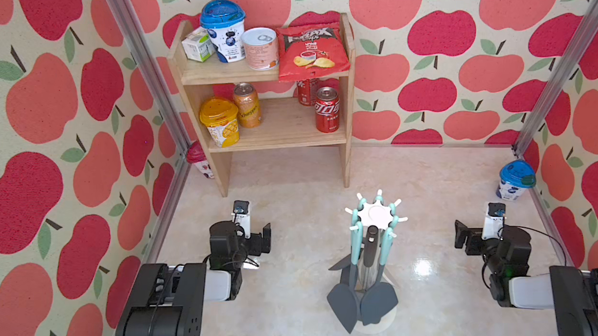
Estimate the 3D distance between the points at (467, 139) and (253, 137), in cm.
75.9
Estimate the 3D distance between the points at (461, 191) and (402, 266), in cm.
33.6
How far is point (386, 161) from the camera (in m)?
1.200
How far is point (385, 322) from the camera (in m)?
0.847
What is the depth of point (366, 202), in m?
0.593
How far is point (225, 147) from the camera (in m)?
0.939
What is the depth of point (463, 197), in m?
1.105
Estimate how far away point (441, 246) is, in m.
0.988
